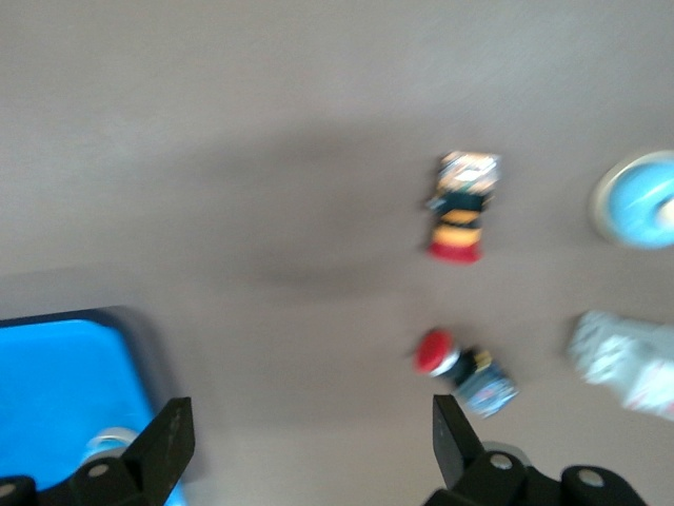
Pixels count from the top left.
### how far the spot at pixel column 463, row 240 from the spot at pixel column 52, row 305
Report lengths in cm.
39.1 cm

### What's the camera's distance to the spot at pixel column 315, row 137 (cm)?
31.0 cm

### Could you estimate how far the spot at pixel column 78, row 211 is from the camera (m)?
0.359 m

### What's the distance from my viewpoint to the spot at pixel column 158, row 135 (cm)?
32.6 cm

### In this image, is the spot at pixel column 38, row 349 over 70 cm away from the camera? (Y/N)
N

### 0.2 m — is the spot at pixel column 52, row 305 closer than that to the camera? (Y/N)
N

